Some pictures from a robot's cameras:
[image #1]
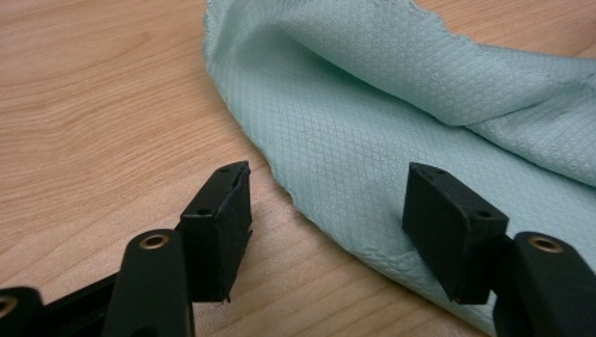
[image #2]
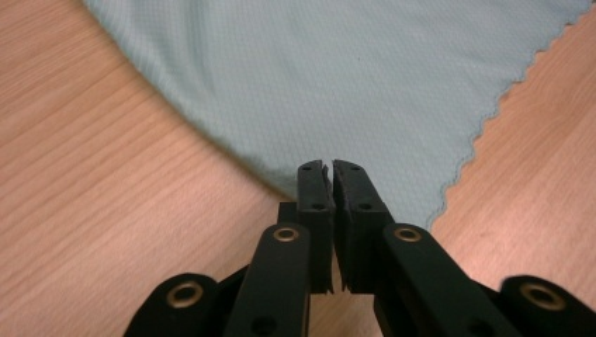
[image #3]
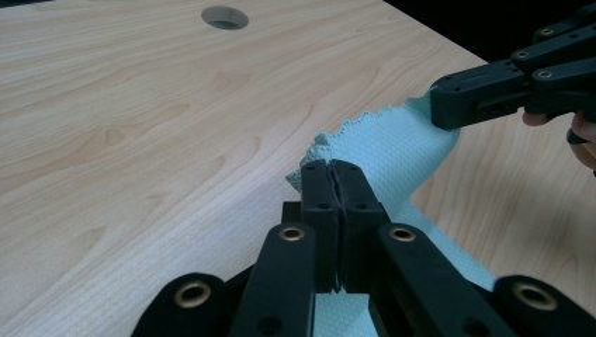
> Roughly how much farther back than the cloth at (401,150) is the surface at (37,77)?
86 mm.
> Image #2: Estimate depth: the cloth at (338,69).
148 mm.
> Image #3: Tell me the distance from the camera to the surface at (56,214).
166 mm.
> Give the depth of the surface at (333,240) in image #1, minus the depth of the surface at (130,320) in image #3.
-46 mm.
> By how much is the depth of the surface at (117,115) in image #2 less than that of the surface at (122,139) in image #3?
69 mm.
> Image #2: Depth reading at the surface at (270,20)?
161 mm.
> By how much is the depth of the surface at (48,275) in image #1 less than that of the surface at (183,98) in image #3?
143 mm.
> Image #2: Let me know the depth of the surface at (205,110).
138 mm.
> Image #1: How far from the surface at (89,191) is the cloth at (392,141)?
114 mm.
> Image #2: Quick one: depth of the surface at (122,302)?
105 mm.
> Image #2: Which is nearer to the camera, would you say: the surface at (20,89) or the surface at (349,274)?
The surface at (349,274).
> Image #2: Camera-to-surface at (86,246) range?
112 mm.
